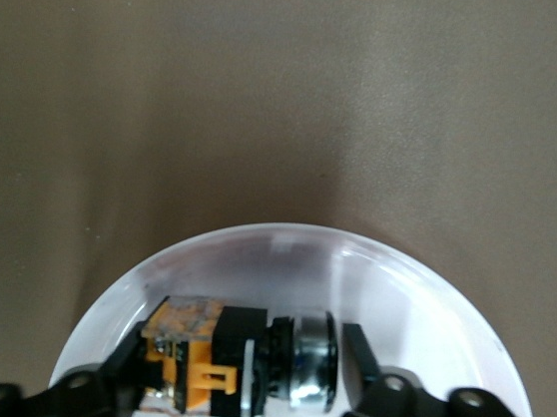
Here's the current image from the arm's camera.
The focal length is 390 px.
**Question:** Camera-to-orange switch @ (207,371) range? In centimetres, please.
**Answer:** 12.7

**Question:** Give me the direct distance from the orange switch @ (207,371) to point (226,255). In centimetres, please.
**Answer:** 4.3

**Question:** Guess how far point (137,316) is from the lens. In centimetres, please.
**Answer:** 15.5

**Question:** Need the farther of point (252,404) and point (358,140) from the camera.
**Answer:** point (358,140)

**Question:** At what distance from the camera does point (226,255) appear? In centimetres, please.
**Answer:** 15.3

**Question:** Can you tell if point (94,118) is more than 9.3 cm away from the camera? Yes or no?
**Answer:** yes

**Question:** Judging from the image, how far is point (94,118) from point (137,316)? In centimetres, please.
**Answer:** 8.2

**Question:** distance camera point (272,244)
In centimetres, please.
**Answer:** 15.2

